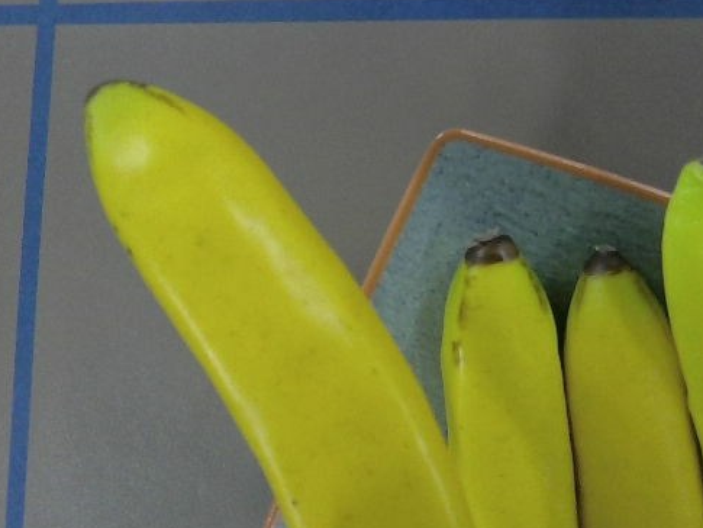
[request] distance from camera to the point at (192,470)? I need it in inches. Number only.
[reply] 12.1
[request] At what distance from the camera does the point at (576,331) appear? I need it in inches. Number only.
[reply] 7.9
[request] Find which of the point at (364,3) and the point at (313,524) lies farther from the camera.
[reply] point at (364,3)
[request] Which is further into the scene, the point at (589,337) or the point at (193,176)?
[reply] point at (589,337)
